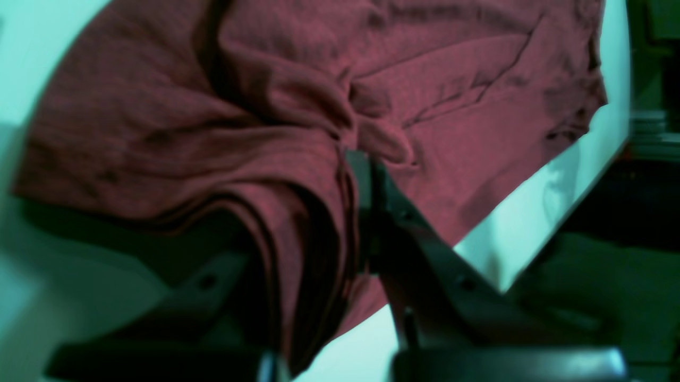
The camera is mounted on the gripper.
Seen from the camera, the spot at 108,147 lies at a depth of 8.9 centimeters.
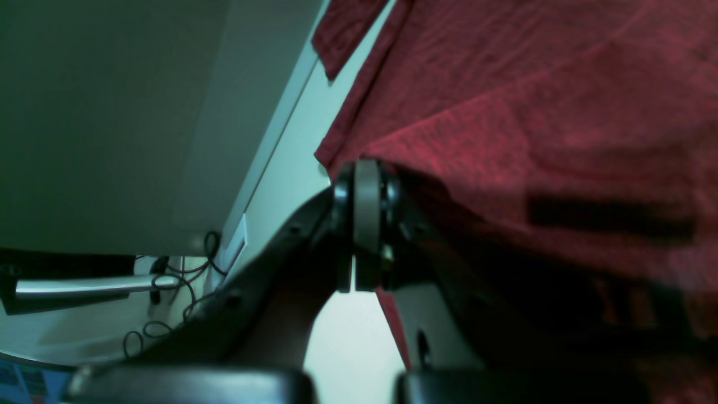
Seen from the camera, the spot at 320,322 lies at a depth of 31.6 centimeters.
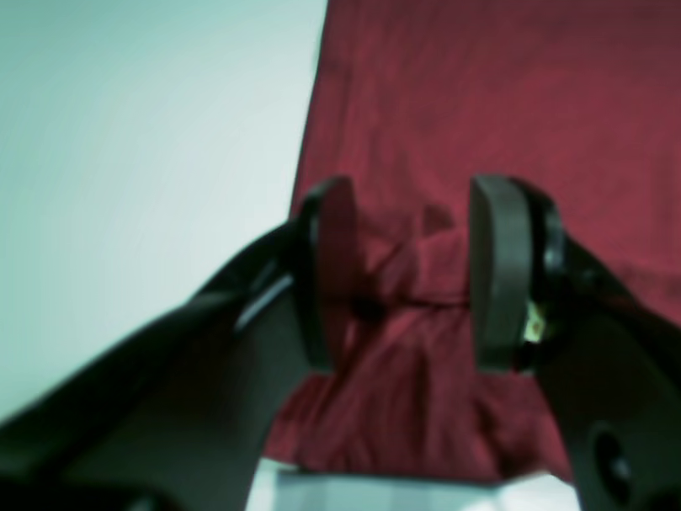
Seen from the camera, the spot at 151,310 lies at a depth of 23.1 centimeters.
